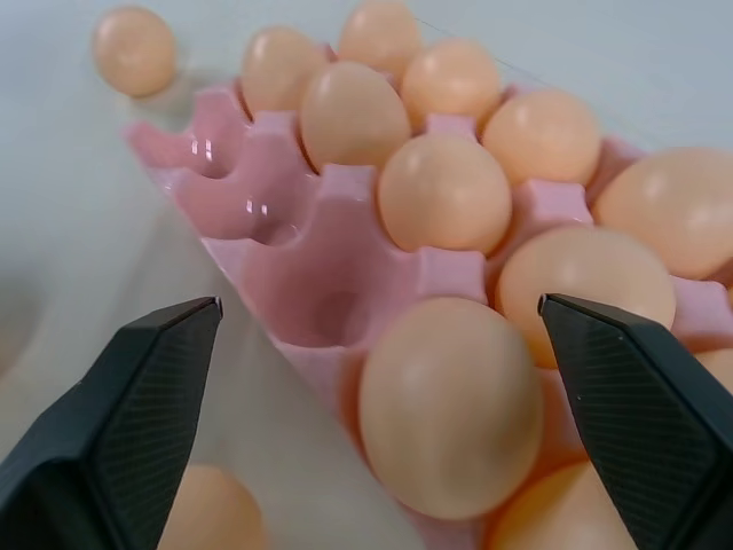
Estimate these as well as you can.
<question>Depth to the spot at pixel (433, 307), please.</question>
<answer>About 4.1 inches.</answer>
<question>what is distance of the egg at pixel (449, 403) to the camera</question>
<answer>About 3.5 inches.</answer>
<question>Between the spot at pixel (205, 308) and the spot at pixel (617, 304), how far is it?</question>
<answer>About 3.6 inches.</answer>
